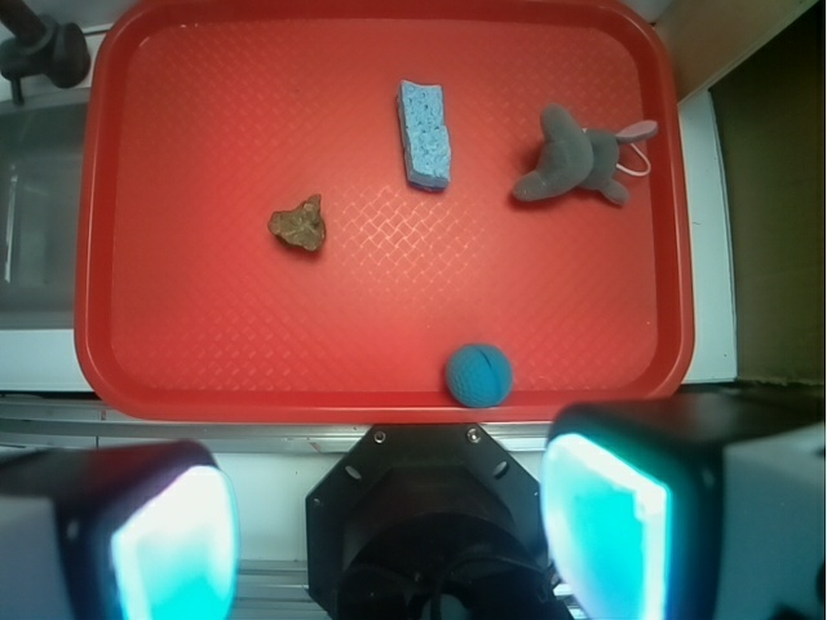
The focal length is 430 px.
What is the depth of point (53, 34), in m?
0.27
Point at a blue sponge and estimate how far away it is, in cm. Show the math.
Pixel: (427, 142)
Edges: (418, 84), (432, 189)
Apparent size = √((432 − 418)² + (189 − 84)²) = 106 px
Actual size ≈ 7.0 cm
Distance from the camera = focal length × actual size ÷ apparent size = 430 × 7.0 ÷ 106 = 28.4 cm
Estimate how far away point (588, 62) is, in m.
0.30
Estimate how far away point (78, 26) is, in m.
0.29
